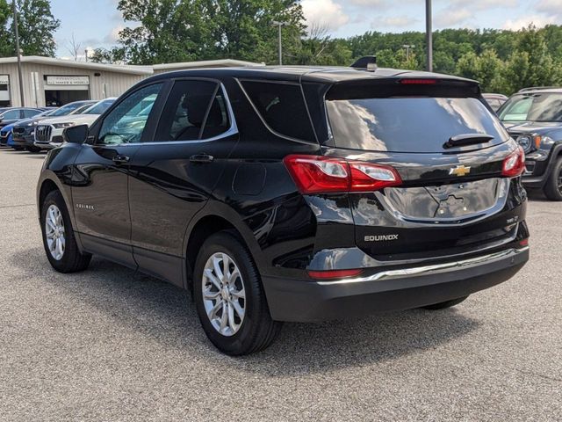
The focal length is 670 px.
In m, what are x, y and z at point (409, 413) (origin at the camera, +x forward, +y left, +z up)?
(3.29, -0.63, -0.99)

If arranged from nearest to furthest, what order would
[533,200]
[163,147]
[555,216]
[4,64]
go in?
[163,147], [555,216], [533,200], [4,64]

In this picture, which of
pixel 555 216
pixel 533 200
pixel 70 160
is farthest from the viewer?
pixel 533 200

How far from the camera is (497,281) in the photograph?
4.09m

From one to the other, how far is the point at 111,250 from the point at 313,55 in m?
60.6

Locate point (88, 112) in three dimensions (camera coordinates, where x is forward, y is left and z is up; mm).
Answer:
(20484, 5865, 3006)

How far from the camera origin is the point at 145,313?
4.98 m

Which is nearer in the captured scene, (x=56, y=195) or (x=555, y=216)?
(x=56, y=195)

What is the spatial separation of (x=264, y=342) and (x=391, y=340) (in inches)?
35.0

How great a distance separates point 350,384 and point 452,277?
826 mm

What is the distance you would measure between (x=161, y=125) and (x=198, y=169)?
2.47 ft

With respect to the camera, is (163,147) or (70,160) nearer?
(163,147)

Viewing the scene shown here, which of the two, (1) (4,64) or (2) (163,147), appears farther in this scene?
(1) (4,64)

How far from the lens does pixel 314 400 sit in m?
3.47

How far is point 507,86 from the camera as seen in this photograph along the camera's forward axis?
145ft

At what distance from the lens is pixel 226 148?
13.5 feet

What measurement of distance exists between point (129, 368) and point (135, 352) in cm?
27

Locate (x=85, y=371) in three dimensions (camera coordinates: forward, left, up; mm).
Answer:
(3877, 1125, -923)

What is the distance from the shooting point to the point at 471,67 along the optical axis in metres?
65.6

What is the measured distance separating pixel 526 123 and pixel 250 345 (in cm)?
907

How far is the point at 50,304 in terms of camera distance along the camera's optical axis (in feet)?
17.2

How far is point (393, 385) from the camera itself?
3.63 metres

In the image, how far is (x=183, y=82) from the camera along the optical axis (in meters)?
4.80
